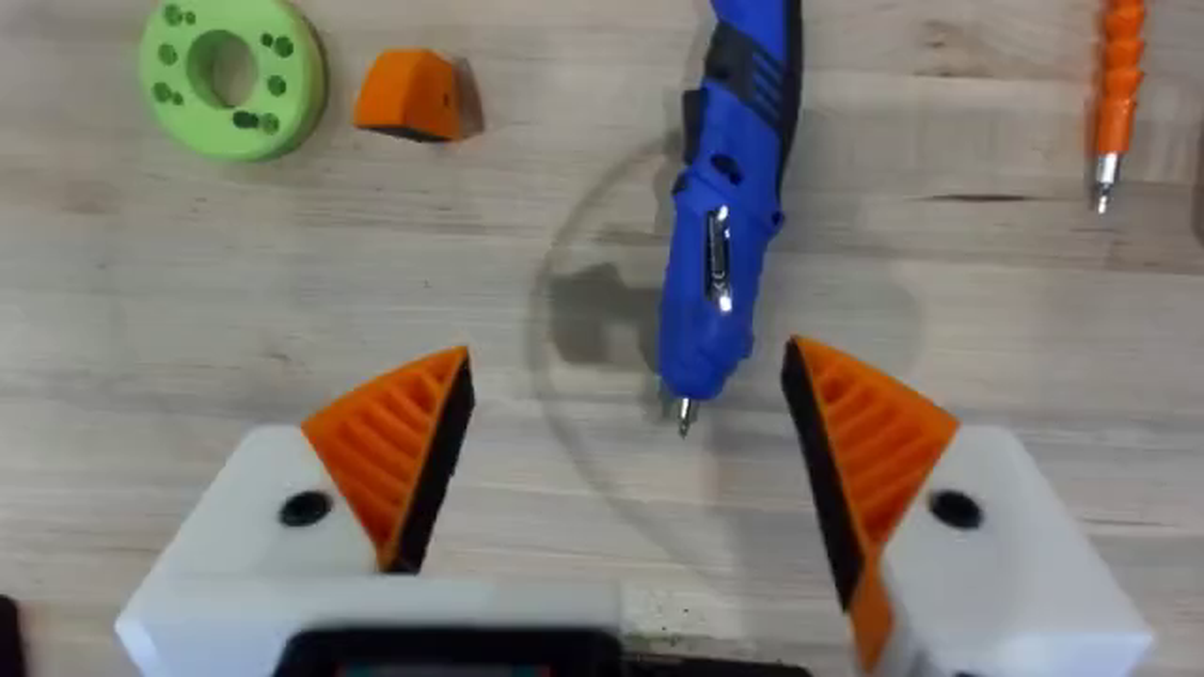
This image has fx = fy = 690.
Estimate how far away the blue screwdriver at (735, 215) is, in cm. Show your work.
Actual size ≈ 5.5 cm
Endpoints: (672, 207), (782, 221)
Size in pixels = √((782 − 672)² + (221 − 207)²) = 111 px
Distance from the camera = focal length × actual size ÷ size in pixels = 690 × 5.5 ÷ 111 = 34.2 cm
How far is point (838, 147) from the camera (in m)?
0.352
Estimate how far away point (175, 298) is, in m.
0.390
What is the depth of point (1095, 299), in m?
0.358
